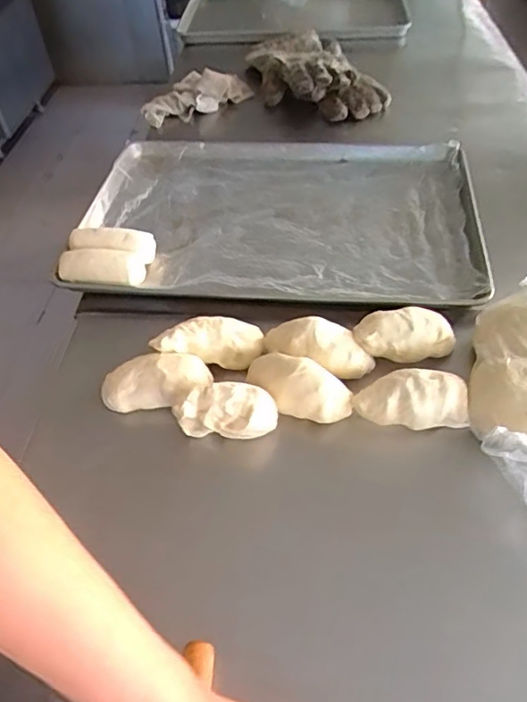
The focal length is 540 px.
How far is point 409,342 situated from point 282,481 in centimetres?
21.3

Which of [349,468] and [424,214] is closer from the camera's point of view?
[349,468]

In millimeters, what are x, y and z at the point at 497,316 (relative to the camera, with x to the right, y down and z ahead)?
(273, -40, 632)

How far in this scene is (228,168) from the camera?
957 mm

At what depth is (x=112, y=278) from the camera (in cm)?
74.5

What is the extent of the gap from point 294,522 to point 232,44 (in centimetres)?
120.7

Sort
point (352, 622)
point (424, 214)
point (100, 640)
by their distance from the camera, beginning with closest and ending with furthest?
1. point (100, 640)
2. point (352, 622)
3. point (424, 214)

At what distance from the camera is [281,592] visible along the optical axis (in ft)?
1.850

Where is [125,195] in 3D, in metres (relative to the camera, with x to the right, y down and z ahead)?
(-0.233, -0.263, 0.916)

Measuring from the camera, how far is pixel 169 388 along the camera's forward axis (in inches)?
23.61

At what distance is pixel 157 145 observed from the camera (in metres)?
1.012

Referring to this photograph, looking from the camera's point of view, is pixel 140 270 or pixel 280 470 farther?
pixel 140 270

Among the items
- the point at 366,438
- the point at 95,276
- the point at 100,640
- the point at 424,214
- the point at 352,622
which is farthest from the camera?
the point at 424,214

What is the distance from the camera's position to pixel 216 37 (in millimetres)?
1378

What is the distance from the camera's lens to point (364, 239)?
0.829 m

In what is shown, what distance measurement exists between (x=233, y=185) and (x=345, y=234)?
0.742 feet

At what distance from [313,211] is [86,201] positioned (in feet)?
5.828

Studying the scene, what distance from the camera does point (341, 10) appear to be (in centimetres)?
169.9

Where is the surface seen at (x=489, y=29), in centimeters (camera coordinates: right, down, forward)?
(55.6, -79.1, 133.8)

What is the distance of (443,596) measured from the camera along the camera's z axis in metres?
0.530

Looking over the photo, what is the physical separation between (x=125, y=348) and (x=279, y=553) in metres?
0.358

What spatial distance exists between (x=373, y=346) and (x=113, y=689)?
1.398 feet

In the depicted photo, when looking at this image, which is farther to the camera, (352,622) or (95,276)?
(95,276)
